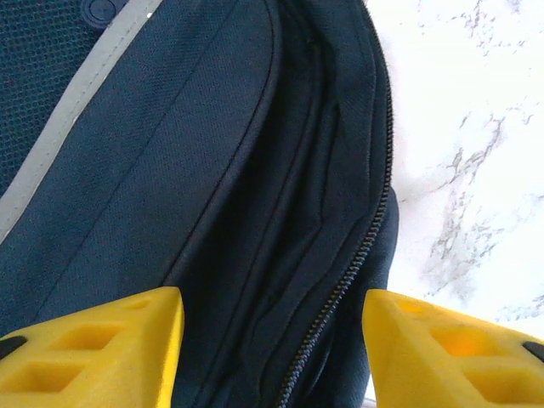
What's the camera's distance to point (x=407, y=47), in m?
0.210 m
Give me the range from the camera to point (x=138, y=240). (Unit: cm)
10.3 cm
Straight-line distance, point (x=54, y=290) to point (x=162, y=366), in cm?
4.6 cm
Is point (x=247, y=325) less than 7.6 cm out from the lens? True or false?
false
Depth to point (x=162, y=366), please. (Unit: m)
0.080 m
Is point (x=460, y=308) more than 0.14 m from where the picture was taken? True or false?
true
